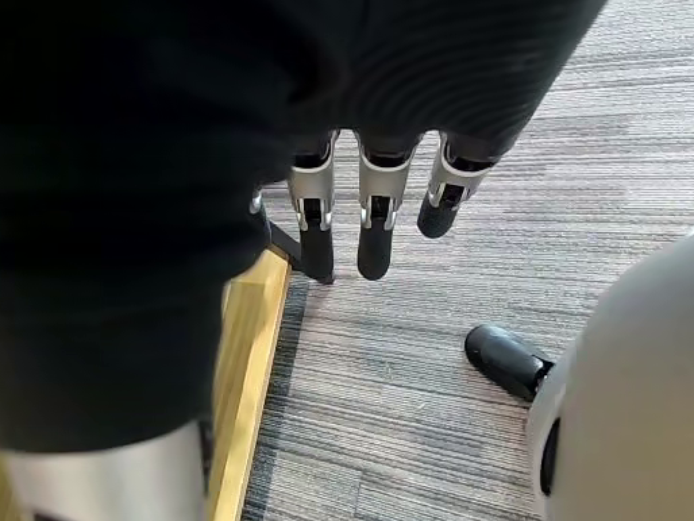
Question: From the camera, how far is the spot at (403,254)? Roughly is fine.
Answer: It's roughly 24 inches from the lens.

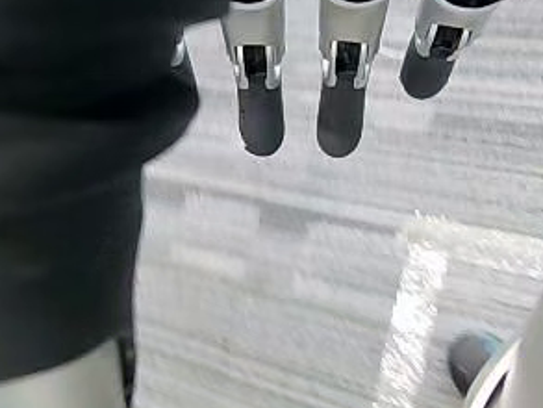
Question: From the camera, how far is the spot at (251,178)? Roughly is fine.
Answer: It's roughly 27 inches from the lens.

